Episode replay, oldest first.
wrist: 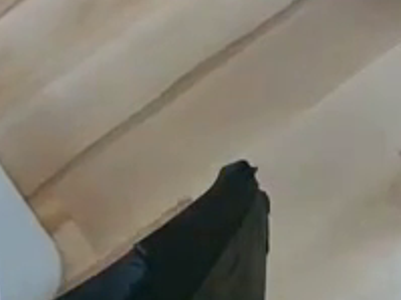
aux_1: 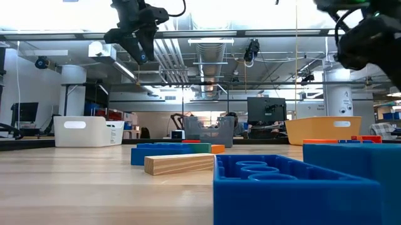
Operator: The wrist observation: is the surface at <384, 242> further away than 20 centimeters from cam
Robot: Yep
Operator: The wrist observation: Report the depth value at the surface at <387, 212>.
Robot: 31.5 centimeters
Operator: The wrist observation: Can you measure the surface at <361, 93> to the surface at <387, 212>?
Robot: 6.0 centimeters
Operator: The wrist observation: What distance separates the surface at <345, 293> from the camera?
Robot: 31.7 centimeters
